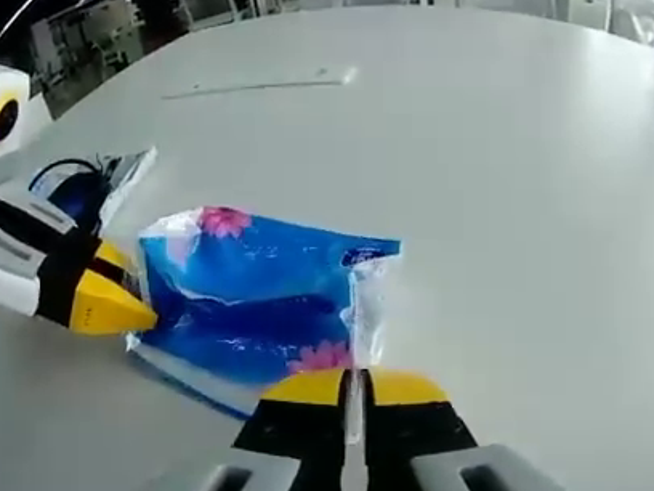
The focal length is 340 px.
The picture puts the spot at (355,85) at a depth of 34.8cm.
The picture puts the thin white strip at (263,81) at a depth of 40.6cm.
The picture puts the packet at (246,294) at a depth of 16.8cm.
